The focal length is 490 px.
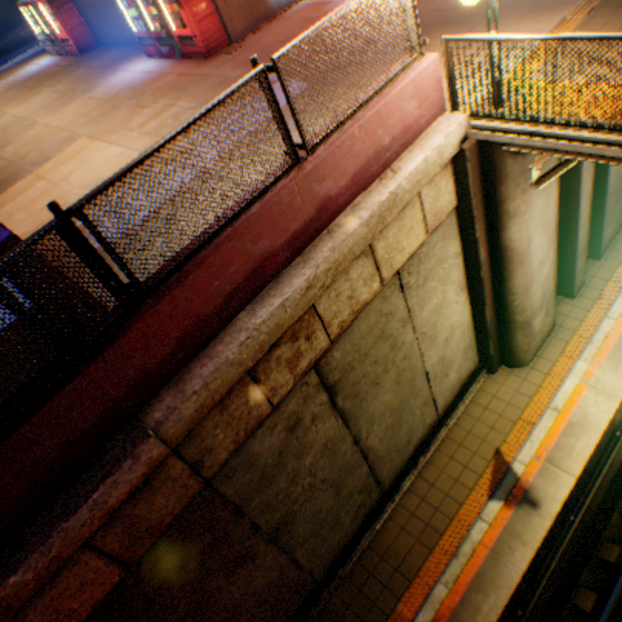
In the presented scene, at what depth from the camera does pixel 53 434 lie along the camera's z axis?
468cm

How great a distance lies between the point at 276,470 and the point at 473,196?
5.16 meters

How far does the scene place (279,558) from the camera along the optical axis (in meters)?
8.05

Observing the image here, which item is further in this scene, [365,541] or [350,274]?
[365,541]

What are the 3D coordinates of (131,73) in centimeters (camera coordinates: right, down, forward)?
(-539, -716, 1458)

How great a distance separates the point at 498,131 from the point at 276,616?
864cm

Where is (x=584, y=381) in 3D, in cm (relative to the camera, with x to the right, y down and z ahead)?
(579, 147, 1050)

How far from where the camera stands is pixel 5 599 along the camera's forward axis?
14.9ft

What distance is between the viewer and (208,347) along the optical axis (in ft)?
18.4

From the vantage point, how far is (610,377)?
1035 centimetres

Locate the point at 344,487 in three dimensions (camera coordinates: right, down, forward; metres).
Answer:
(0.58, 3.08, 8.74)

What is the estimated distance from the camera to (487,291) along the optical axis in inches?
371

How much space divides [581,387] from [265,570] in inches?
288

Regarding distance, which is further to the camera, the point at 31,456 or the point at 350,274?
the point at 350,274

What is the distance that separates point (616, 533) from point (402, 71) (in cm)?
936

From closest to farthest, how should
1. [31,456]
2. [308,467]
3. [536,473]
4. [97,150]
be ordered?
[31,456] < [308,467] < [536,473] < [97,150]

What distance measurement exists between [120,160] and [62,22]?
11449 millimetres

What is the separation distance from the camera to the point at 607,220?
11.7 m

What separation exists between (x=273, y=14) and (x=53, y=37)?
1069 centimetres

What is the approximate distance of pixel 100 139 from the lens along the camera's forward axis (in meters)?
11.6

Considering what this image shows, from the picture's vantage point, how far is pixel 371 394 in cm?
831

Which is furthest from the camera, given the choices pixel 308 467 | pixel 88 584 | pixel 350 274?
pixel 308 467
